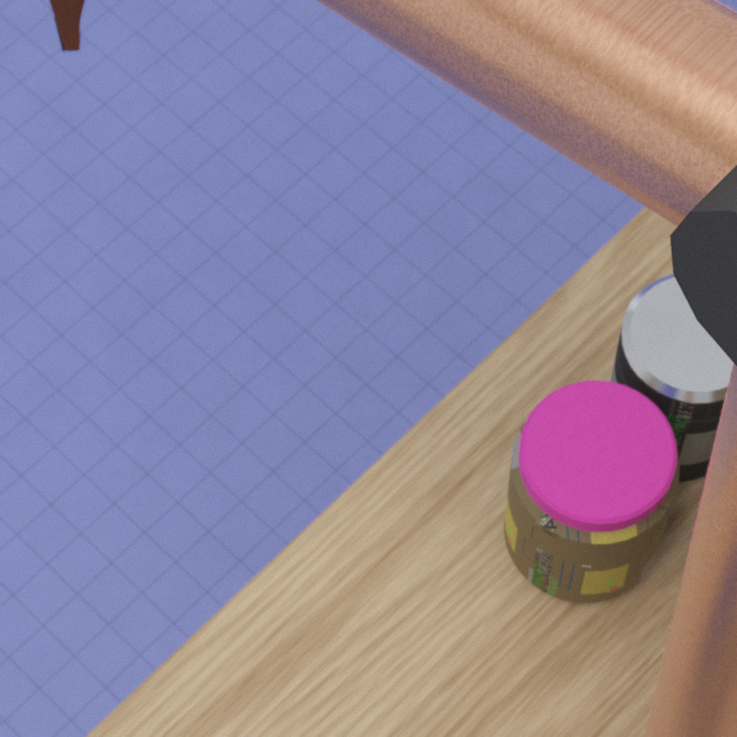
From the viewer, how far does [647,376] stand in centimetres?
102.0

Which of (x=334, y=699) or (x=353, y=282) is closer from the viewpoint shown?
(x=334, y=699)

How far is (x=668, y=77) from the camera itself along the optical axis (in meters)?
0.480

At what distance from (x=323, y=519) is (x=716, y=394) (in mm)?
228

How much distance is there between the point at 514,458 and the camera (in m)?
1.019

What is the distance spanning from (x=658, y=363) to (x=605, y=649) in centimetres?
15.9

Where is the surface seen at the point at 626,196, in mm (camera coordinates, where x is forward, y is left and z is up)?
(2036, -256, 171)

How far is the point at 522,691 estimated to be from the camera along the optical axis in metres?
1.062

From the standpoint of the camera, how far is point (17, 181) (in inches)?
80.93

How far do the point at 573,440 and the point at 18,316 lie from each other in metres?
1.082

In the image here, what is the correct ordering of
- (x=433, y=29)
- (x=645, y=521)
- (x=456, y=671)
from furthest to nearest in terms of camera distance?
1. (x=456, y=671)
2. (x=645, y=521)
3. (x=433, y=29)

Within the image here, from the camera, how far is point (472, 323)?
1977mm

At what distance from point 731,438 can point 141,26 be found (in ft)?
5.424

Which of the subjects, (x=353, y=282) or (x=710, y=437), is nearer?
(x=710, y=437)

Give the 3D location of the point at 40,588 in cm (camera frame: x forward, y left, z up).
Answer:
(186.4, 29.9, -20.0)

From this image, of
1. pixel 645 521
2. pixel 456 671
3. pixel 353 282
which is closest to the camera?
pixel 645 521

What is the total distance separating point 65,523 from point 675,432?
95.5 cm

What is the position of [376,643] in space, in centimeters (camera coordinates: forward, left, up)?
(107.4, -0.4, -14.4)

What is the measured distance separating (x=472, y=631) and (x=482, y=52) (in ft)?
1.995

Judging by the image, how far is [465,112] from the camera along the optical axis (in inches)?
82.02

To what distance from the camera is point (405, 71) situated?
6.912 ft

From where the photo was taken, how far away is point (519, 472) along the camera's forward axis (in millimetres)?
1013

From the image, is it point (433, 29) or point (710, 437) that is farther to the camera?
point (710, 437)
